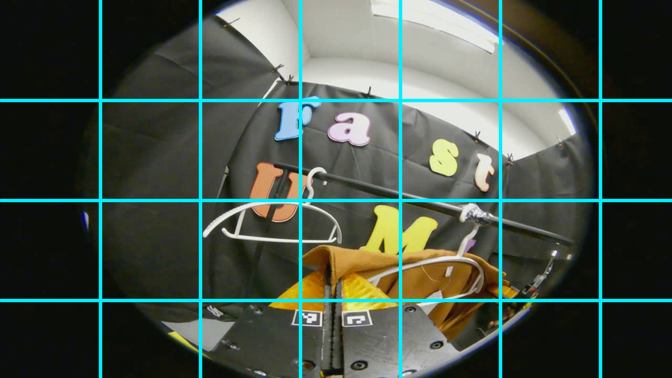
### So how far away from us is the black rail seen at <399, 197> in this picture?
~9.6 inches

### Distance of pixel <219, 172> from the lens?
~28.7 inches

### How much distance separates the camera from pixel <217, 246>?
~28.9 inches

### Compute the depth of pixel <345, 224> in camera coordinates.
~28.4 inches

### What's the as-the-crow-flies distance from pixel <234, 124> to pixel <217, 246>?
~30.9 inches

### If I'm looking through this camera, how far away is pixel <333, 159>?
~31.4 inches

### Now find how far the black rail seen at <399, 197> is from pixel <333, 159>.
~23.4 inches

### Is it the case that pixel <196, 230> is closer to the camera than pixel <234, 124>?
yes

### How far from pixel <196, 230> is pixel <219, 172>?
~14.6 inches

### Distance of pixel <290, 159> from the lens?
~31.9 inches

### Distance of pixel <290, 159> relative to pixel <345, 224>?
~17.8 inches

